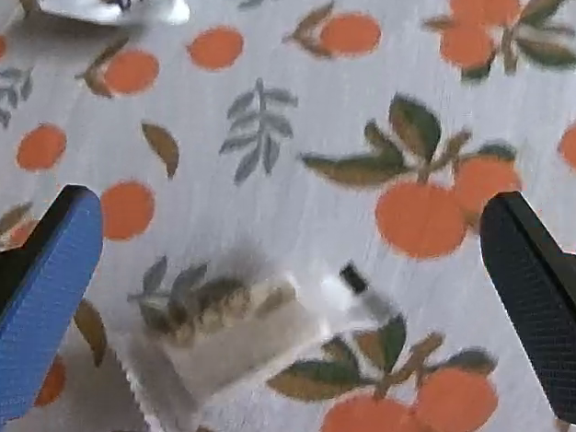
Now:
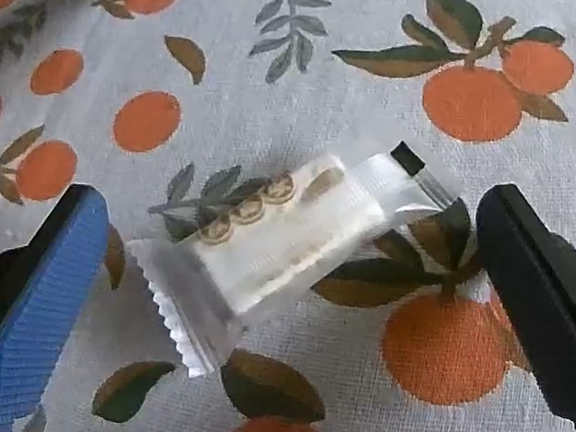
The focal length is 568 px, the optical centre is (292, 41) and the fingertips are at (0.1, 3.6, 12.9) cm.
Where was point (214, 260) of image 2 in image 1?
[180, 358]
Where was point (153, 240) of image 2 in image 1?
[129, 334]
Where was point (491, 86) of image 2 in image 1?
[441, 203]
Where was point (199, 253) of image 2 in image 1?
[167, 351]
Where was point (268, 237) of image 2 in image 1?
[228, 339]
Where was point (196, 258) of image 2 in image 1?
[165, 354]
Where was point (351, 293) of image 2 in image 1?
[297, 388]
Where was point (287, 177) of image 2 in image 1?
[246, 290]
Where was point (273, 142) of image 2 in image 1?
[237, 244]
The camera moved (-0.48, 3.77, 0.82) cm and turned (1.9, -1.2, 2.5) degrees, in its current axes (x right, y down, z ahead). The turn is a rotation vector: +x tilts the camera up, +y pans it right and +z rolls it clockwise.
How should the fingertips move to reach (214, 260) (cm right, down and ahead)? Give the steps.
In image 1: (180, 358)
Lens distortion: too large to triangulate
Depth by eye ≈ 11.1 cm
Right of the camera ≈ -1.6 cm
Down from the camera ≈ 4.5 cm
From the fingertips = (right, down, depth) - fingertips = (-1.6, 4.5, 11.1) - (0.1, 3.6, 12.9) = (-1.7, 0.9, -1.8) cm
Between the fingers? yes
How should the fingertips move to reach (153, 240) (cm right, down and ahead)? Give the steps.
In image 1: (129, 334)
Lens distortion: too large to triangulate
Depth by eye ≈ 11.8 cm
Right of the camera ≈ -3.1 cm
Down from the camera ≈ 4.4 cm
From the fingertips = (right, down, depth) - fingertips = (-3.1, 4.4, 11.8) - (0.1, 3.6, 12.9) = (-3.2, 0.8, -1.1) cm
Between the fingers? maybe
